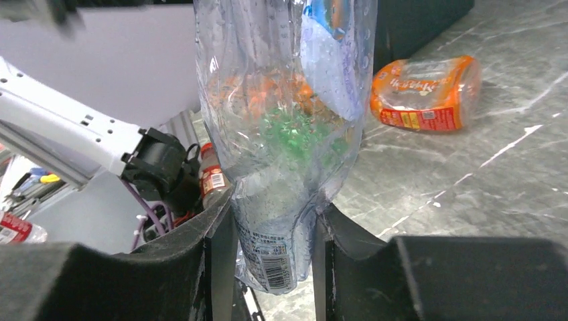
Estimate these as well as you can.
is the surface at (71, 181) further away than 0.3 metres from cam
yep
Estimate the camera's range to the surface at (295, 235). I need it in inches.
4.7 inches
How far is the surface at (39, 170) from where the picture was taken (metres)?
0.783 metres
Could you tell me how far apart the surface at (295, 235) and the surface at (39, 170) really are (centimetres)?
95.2 centimetres
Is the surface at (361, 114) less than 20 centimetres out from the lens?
yep
